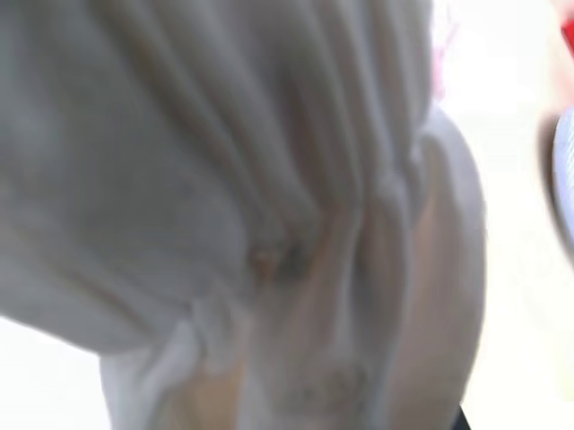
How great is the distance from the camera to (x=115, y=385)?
14.4 centimetres

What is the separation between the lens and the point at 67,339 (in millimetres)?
146

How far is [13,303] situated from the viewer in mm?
120

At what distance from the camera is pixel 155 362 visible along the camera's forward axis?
156 mm

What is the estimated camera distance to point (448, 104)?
0.772ft

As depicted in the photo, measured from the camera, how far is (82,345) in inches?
5.77

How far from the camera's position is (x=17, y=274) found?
126 millimetres
